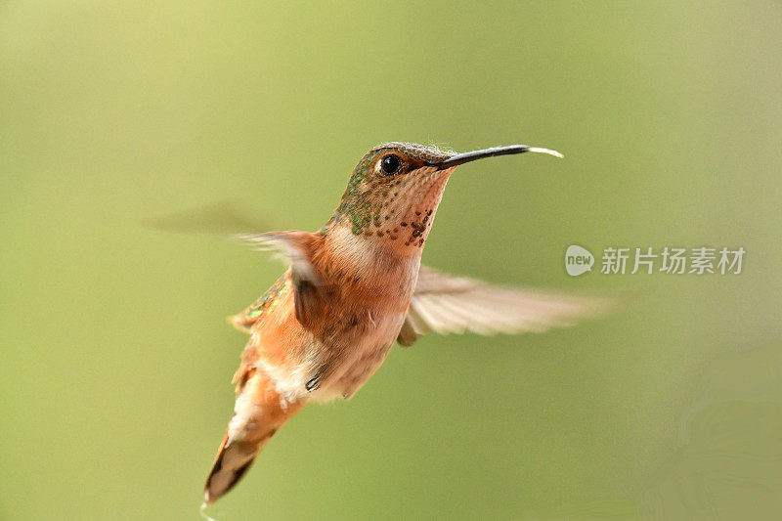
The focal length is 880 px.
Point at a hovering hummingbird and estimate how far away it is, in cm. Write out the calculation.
Position in the image: (363, 298)
Endpoints: (204, 489), (556, 151)
Size in pixels = √((556 - 204)² + (489 - 151)²) = 488 px
Actual size ≈ 7.8 cm
Distance = focal length · actual size / size in pixels = 880 · 7.8 / 488 = 14.1 cm
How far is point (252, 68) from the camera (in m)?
0.206
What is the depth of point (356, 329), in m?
0.140
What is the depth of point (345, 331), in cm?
14.0
